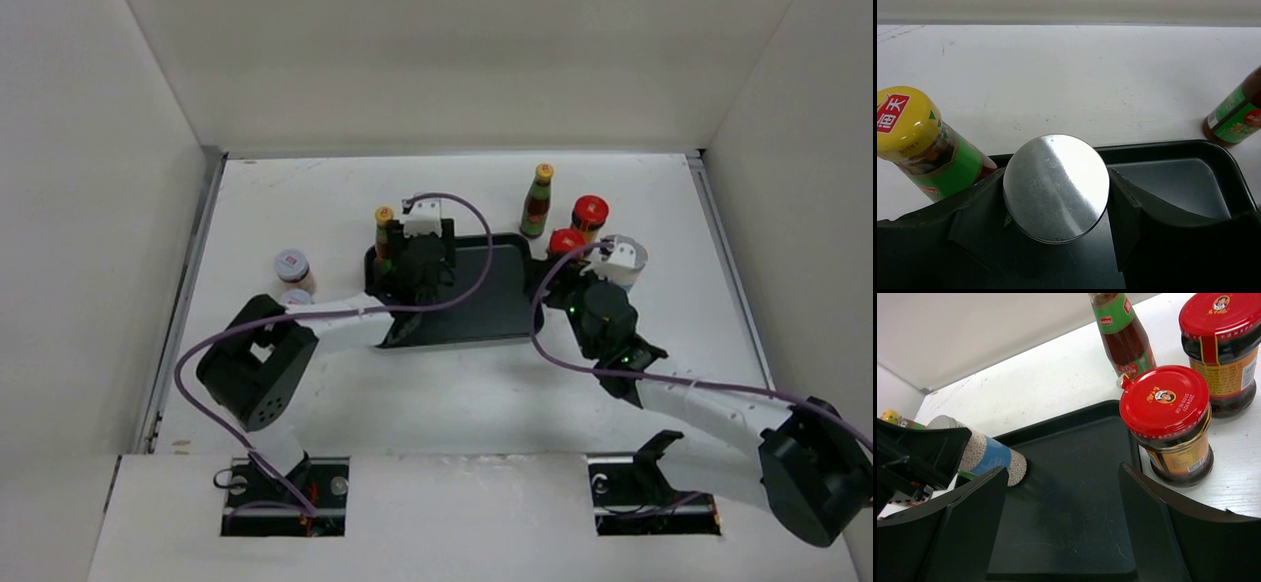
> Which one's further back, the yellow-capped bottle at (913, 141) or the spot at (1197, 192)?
the spot at (1197, 192)
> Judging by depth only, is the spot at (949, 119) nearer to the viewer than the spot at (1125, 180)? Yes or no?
no
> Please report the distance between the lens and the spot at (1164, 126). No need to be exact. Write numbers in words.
thirty-two centimetres
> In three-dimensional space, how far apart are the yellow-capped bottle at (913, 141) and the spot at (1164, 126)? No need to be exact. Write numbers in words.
thirty centimetres
